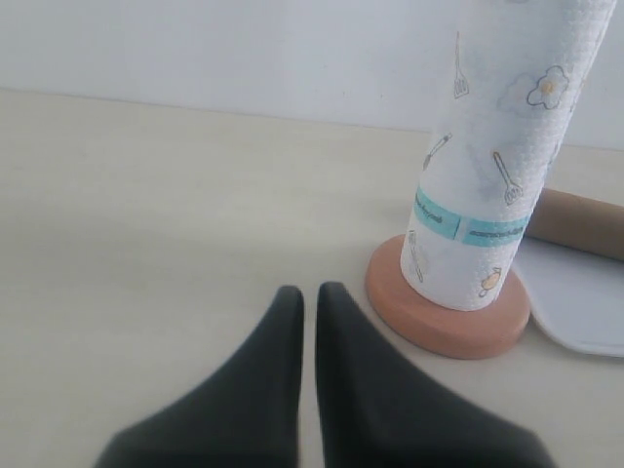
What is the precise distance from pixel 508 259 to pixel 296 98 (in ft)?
1.397

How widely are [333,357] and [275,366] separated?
0.013 meters

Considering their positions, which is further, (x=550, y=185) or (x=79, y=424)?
(x=550, y=185)

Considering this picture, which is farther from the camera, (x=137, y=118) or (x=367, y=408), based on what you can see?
(x=137, y=118)

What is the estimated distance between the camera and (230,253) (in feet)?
1.386

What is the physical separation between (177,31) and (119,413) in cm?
49.6

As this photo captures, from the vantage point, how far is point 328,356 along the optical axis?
0.094m

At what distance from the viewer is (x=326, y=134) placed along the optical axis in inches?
26.07

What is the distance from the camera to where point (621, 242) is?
1.470 ft

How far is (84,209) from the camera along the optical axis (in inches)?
17.90

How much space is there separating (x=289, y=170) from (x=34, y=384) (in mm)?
341

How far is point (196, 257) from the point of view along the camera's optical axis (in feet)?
1.350

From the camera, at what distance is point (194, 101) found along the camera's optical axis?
2.242 feet

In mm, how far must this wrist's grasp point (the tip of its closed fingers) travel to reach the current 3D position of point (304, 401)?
209

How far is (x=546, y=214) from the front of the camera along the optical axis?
0.458 m

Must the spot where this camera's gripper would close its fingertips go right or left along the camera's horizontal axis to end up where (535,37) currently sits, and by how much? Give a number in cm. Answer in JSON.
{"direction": "right", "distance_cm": 10.7}

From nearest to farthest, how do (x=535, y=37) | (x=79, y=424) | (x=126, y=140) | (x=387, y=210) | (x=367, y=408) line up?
(x=367, y=408), (x=535, y=37), (x=79, y=424), (x=387, y=210), (x=126, y=140)

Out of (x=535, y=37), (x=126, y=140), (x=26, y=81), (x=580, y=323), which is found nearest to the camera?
(x=535, y=37)

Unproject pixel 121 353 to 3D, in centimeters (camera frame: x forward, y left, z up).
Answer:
(32.2, 12.6, -9.4)

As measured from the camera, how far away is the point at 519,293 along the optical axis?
386 millimetres

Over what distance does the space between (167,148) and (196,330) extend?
0.296m

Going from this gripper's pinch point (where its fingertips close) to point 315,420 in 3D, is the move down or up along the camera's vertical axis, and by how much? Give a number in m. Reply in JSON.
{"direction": "down", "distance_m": 0.096}

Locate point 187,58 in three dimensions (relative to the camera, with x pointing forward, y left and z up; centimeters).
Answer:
(64.9, 16.5, 20.6)

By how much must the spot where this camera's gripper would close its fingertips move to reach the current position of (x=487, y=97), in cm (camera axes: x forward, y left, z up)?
(14.1, -9.4, 9.4)

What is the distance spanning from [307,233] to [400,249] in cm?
9.2

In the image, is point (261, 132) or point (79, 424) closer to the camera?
point (79, 424)

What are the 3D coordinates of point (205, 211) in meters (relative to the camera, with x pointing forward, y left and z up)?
(0.474, 0.104, 0.001)
